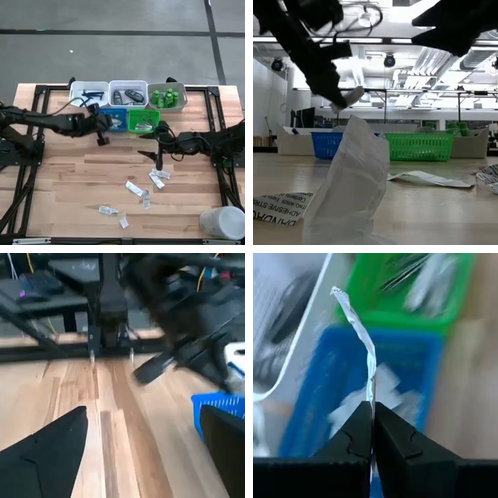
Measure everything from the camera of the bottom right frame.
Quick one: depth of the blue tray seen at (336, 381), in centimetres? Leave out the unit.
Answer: 23.7
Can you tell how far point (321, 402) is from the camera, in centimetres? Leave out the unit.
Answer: 22.0
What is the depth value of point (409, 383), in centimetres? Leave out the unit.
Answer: 22.5
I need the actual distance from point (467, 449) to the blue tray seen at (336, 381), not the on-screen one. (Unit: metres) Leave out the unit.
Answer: 0.138
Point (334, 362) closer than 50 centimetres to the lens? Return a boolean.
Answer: True
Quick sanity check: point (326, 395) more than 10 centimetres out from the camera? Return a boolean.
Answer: True
